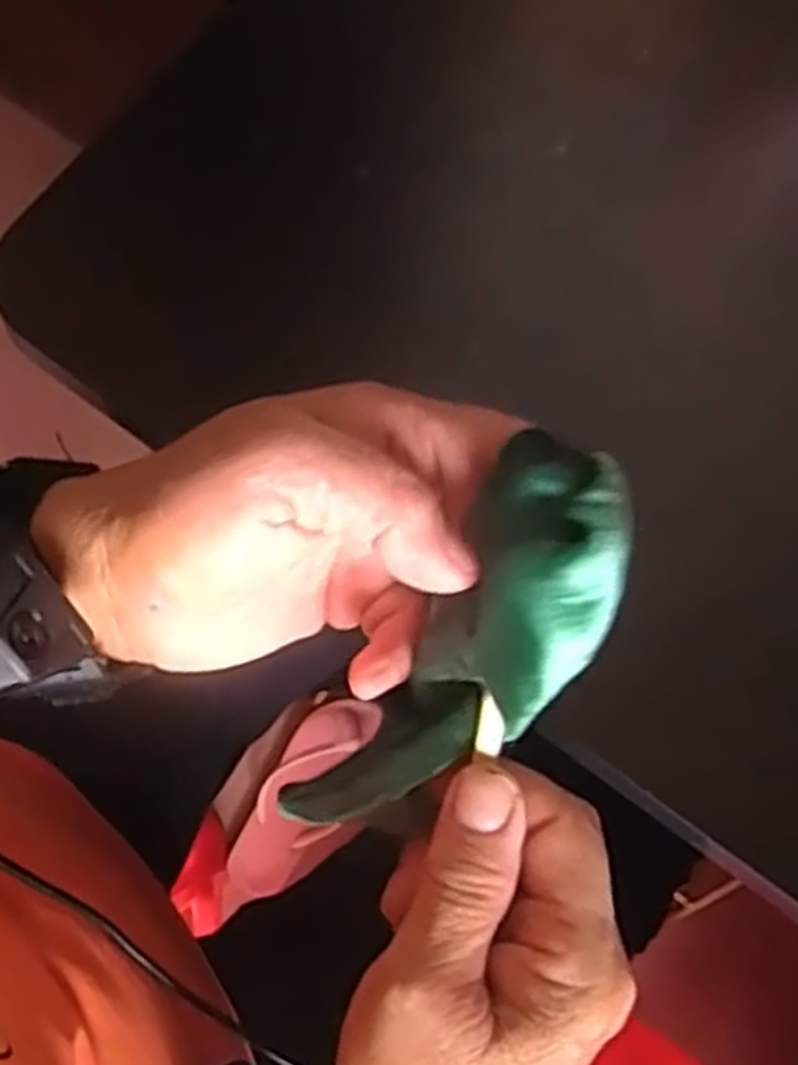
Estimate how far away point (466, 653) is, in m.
0.240
